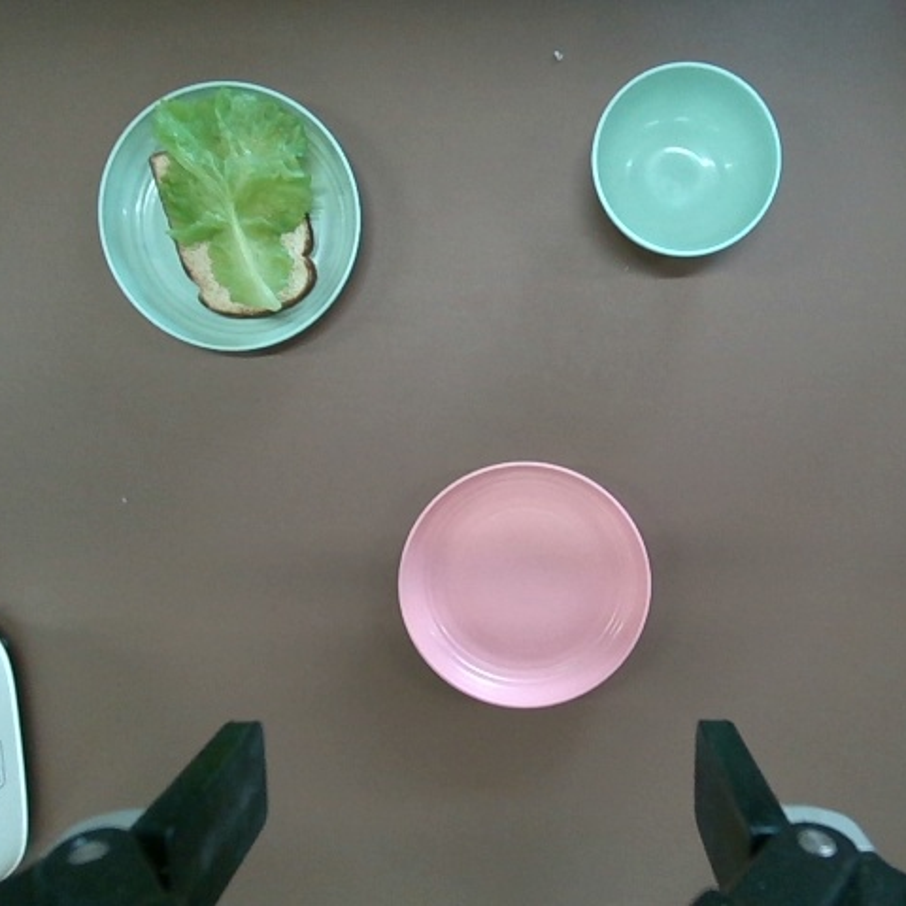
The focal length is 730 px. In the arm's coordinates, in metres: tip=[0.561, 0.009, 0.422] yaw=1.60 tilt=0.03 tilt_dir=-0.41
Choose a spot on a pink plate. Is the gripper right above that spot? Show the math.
Pink plate: pixel (525, 584)
Where the gripper would land: (523, 477)
Offset right in the image ≈ -0.001 m
Offset up in the image ≈ -0.089 m
Image right, in the arm's axes = (cos(yaw), sin(yaw)) = (cos(1.60), sin(1.60)) = (-0.029, 1.000)
Image up, in the arm's axes = (-sin(yaw), cos(yaw)) = (-1.000, -0.029)
Move = offset right × image right + offset up × image up = -0.001 × (-0.029, 1.000) + (-0.089) × (-1.000, -0.029) = (0.089, 0.002) m
Goal = tip + move = (0.561, 0.009) + (0.089, 0.002) = (0.650, 0.011) m
Length of the move = √(0.089² + 0.002²) = 0.089 m
Lined up (within 0.02 m)? 0.089 ≥ 0.02, so no
